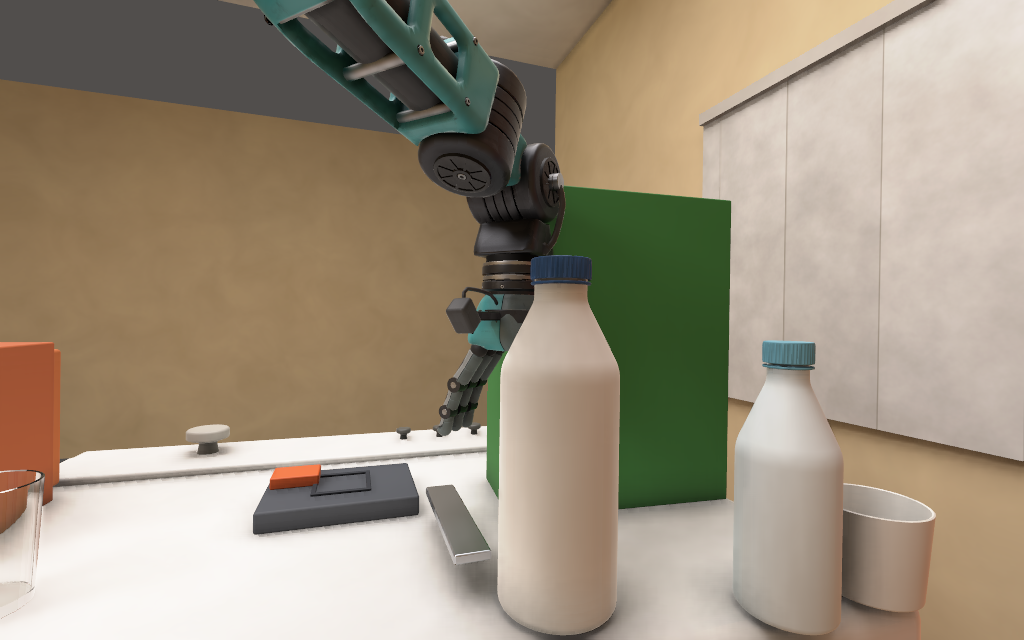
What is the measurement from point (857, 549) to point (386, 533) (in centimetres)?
40.2

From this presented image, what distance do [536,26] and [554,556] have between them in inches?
113.76

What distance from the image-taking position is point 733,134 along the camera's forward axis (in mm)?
1543

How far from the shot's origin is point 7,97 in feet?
10.693

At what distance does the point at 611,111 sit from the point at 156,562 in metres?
2.462

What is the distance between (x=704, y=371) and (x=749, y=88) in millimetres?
1314

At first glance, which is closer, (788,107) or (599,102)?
(788,107)

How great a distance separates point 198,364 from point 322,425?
1.060 m

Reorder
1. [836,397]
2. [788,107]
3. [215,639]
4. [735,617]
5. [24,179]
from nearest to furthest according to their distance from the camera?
[215,639] → [735,617] → [836,397] → [788,107] → [24,179]

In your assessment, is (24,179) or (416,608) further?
(24,179)

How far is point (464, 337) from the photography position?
432.9 centimetres

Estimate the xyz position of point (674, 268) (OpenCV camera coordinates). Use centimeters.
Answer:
(18.9, -6.0, 53.6)

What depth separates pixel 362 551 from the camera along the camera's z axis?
0.421m

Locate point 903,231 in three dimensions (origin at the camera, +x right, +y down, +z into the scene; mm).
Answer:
(898, -203, 1060)

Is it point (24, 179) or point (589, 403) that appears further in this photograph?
point (24, 179)

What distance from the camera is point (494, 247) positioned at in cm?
42.0

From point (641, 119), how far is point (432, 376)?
2.890 meters

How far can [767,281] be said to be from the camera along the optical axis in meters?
1.408

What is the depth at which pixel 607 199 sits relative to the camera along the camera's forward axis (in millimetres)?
514

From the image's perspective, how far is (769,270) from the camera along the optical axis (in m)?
1.402

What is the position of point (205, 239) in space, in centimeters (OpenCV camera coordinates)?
(-242.3, -63.6, 365.2)

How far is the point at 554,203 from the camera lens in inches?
16.85

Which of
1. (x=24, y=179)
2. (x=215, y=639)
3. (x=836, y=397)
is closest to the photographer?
(x=215, y=639)
